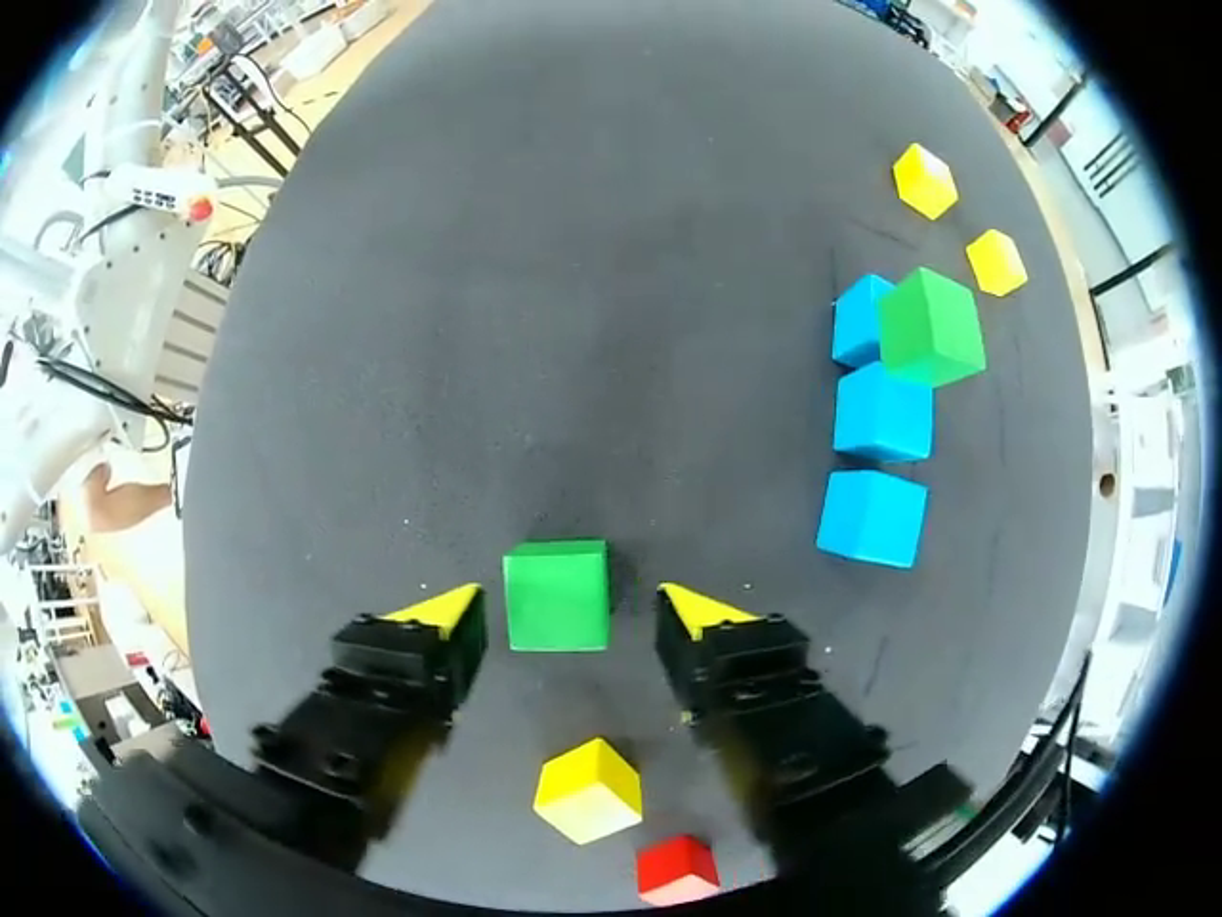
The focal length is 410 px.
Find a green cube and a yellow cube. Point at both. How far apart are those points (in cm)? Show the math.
Green cube: at (558, 597), depth ~ 10.7 cm
Yellow cube: at (583, 772), depth ~ 11.0 cm
Difference in the image plane ~ 7.6 cm
Depth difference = 11.0 - 10.7 = 0.3 cm
Total distance = sqrt(difference in the image plane**2 + depth difference**2) = sqrt(7.6**2 + 0.3**2) = 7.6 cm
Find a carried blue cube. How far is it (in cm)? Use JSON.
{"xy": [871, 524], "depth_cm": 10.5}
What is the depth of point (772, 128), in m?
0.154
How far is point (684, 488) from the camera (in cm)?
13.9
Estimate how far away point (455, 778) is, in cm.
13.2
